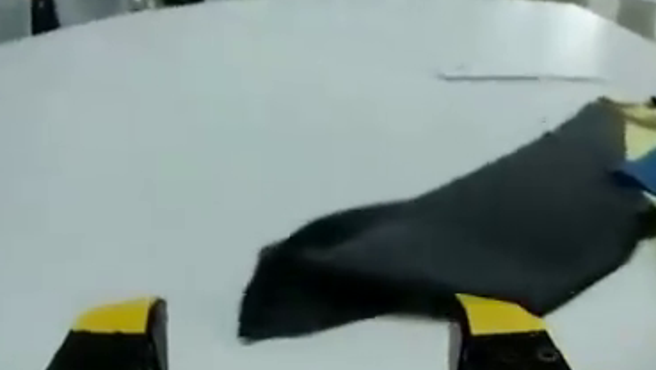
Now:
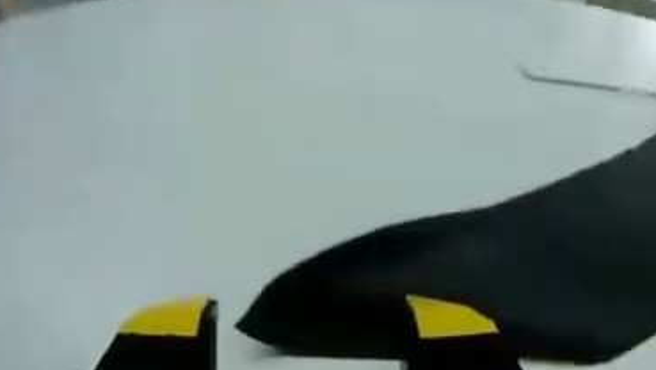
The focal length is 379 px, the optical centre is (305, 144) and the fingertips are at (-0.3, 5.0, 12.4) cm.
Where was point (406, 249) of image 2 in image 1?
[335, 238]
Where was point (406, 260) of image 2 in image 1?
[333, 248]
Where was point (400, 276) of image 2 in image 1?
[334, 262]
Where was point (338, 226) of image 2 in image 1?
[273, 224]
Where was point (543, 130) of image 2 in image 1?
[463, 125]
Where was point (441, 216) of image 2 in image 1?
[365, 206]
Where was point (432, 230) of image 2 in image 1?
[357, 220]
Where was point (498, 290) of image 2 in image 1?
[431, 268]
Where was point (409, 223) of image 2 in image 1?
[338, 214]
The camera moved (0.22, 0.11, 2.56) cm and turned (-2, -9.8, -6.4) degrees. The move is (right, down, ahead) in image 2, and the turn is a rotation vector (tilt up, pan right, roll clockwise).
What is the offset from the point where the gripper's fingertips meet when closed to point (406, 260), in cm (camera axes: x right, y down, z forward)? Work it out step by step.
Same point in image 1: (333, 248)
Lens distortion: too large to triangulate
Depth ≈ 16.6 cm
Right of the camera ≈ 4.7 cm
Down from the camera ≈ 5.4 cm
From the fingertips = (right, down, depth) - fingertips = (4.7, 5.4, 16.6) - (-0.3, 5.0, 12.4) = (5.0, 0.4, 4.2) cm
Is that point where the fingertips would close? no
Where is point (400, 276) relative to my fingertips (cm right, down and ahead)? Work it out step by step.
Same point in image 1: (334, 262)
Lens distortion: too large to triangulate
Depth ≈ 15.9 cm
Right of the camera ≈ 4.3 cm
Down from the camera ≈ 5.9 cm
From the fingertips = (right, down, depth) - fingertips = (4.3, 5.9, 15.9) - (-0.3, 5.0, 12.4) = (4.6, 0.9, 3.5) cm
Is that point where the fingertips would close? no
